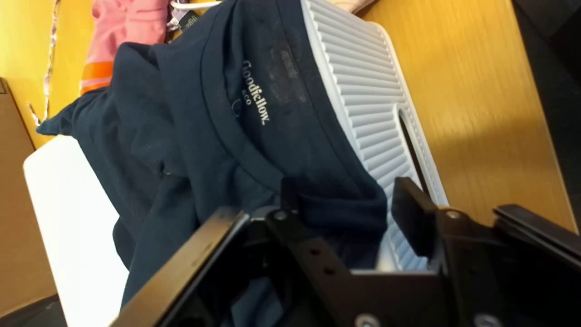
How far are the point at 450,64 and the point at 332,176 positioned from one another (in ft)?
0.623

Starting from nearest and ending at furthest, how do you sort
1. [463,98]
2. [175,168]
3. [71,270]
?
1. [175,168]
2. [463,98]
3. [71,270]

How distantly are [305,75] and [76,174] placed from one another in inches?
10.37

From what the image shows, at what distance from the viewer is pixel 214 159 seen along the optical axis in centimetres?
17.7

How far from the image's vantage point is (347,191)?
0.165 m

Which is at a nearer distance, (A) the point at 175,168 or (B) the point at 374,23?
(A) the point at 175,168

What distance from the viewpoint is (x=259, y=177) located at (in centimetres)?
17.3

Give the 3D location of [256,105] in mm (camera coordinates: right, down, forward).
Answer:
(-18, -32, 182)

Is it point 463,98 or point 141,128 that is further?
point 463,98

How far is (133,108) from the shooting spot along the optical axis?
0.215 metres

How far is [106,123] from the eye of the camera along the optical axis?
240 millimetres

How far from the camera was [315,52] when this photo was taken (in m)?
0.175

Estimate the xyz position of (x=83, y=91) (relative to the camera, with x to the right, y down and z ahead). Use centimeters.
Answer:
(-26.7, -9.3, 43.1)

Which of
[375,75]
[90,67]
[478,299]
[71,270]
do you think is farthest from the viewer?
[90,67]

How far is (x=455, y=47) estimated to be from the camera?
0.282 m

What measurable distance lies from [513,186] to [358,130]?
0.177 metres

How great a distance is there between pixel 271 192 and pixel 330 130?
44mm

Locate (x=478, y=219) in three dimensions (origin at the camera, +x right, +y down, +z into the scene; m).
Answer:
(0.163, 0.048, 0.288)

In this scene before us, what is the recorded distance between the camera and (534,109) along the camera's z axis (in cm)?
25.9

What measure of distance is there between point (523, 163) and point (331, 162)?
0.194 metres

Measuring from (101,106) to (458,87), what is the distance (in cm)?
29.0

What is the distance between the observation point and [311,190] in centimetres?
16.9

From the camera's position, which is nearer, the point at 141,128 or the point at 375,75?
the point at 141,128
